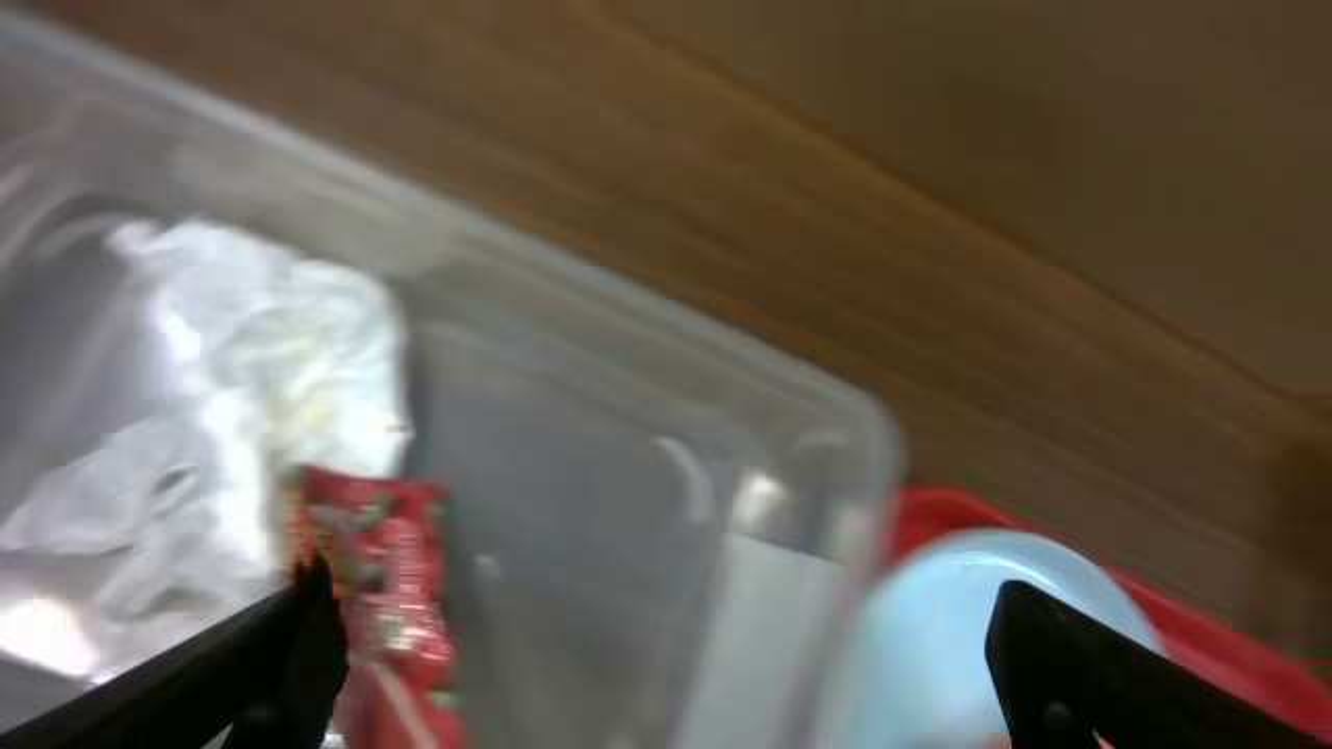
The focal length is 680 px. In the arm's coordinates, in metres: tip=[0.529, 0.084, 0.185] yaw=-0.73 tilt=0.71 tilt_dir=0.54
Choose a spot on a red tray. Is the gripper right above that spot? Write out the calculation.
Red tray: at (1218, 654)
Going straight down, the gripper lands at: (549, 554)
Error right in the picture ≈ 0.345 m
Error up in the picture ≈ -0.054 m
Picture right, in the arm's axes = (cos(yaw), sin(yaw)) = (cos(-0.73), sin(-0.73)) = (0.745, -0.667)
Picture up, in the arm's axes = (-sin(yaw), cos(yaw)) = (0.667, 0.745)
Move = error right × picture right + error up × picture up = 0.345 × (0.745, -0.667) + (-0.054) × (0.667, 0.745) = (0.221, -0.270) m
New position = tip + move = (0.529, 0.084) + (0.221, -0.270) = (0.750, -0.186) m
Distance to move = √(0.221² + (-0.270)²) = 0.349 m
Lined up (within 0.02 m)? 0.349 ≥ 0.02, so no
